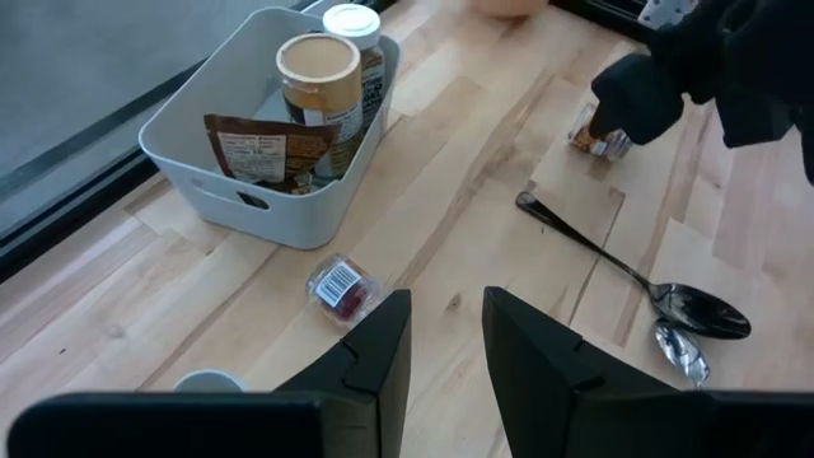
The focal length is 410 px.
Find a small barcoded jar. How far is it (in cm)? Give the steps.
Location: (340, 286)
Edge pixels: (325, 310), (361, 269)
Span in pixels = √((361 − 325)² + (310 − 269)²) = 55 px
Physical span ≈ 3.7 cm
Depth = focal length × physical span / span in pixels = 410 × 3.7 / 55 = 27.6 cm
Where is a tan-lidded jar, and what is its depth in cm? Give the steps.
Location: (318, 56)
Edge pixels: (287, 108), (360, 102)
Span in pixels = √((360 − 287)² + (108 − 102)²) = 73 px
Physical span ≈ 5.2 cm
Depth = focal length × physical span / span in pixels = 410 × 5.2 / 73 = 29.2 cm
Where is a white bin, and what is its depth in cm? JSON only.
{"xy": [233, 87], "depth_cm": 35.8}
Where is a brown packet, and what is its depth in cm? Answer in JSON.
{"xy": [270, 152], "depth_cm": 27.0}
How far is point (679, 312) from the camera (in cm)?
31.7
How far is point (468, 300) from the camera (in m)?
0.323
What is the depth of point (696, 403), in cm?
3.7
